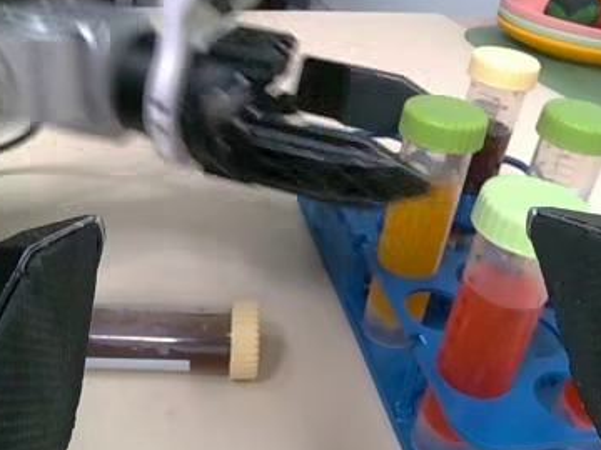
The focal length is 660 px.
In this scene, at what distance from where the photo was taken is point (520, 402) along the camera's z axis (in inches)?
9.05

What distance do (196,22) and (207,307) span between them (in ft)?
0.456

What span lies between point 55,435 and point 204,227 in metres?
0.298

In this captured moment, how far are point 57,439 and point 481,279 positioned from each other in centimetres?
15.6

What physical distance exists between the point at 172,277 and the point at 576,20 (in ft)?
2.010

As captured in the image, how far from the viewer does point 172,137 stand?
0.844ft

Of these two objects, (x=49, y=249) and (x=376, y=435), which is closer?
(x=49, y=249)

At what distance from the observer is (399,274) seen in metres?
0.283

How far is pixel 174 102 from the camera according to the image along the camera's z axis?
25.0cm

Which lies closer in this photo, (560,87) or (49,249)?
(49,249)

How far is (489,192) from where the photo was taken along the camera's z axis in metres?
0.202

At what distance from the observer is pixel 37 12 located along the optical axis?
0.873ft

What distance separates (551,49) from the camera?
2.424 feet

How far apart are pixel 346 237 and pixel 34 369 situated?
0.259m

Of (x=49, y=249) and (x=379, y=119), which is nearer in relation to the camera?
(x=49, y=249)

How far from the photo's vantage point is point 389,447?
0.865ft

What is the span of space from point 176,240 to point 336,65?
0.127 meters

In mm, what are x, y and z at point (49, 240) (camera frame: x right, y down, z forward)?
(-33, 2, 84)

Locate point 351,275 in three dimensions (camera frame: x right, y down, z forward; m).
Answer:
(0.024, 0.024, 0.318)

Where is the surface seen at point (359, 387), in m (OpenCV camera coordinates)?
(0.026, 0.071, 0.289)

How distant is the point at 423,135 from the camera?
0.810 ft

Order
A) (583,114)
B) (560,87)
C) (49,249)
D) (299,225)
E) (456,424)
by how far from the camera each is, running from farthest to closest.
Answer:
(560,87), (299,225), (583,114), (456,424), (49,249)

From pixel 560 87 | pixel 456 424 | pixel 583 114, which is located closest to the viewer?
pixel 456 424
